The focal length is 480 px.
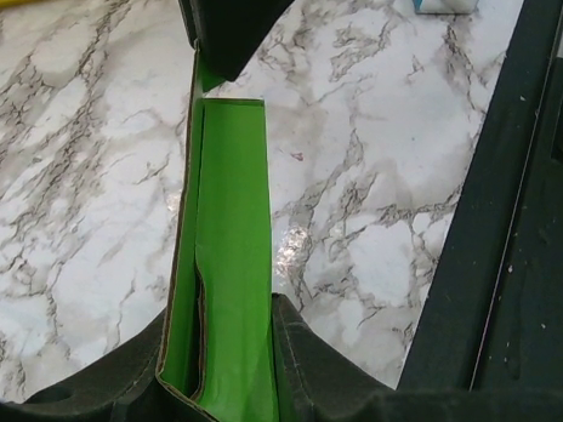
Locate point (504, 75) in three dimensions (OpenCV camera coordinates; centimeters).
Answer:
(17.1, -10.4, 38.3)

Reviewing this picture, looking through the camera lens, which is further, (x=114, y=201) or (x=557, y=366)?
(x=114, y=201)

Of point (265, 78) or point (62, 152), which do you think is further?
point (265, 78)

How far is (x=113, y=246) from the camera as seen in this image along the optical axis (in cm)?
28.8

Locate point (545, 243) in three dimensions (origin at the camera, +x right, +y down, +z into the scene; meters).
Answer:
(0.162, 0.020, 0.299)

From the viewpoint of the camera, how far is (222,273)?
0.413 ft

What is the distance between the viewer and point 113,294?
27.0 cm

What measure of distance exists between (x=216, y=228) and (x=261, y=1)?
0.076 meters

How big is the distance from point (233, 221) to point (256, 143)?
0.038 meters

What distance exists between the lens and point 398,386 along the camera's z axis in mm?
246

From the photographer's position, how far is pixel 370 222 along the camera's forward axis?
0.302m

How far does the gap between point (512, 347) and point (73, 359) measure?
0.787ft

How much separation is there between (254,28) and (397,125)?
0.209 meters

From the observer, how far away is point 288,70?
382 millimetres

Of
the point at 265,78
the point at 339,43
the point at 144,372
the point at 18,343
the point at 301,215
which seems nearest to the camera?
the point at 144,372

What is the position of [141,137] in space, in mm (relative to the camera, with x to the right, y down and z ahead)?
(-101, -52, 339)

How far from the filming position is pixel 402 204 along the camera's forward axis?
0.311 meters

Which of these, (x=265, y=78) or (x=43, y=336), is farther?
(x=265, y=78)

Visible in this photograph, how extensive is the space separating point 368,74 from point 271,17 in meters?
0.232

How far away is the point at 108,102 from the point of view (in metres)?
0.360

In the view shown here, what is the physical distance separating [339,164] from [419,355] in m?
0.136

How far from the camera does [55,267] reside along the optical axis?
0.914 ft

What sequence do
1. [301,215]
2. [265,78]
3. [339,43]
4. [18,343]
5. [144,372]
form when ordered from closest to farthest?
[144,372], [18,343], [301,215], [265,78], [339,43]
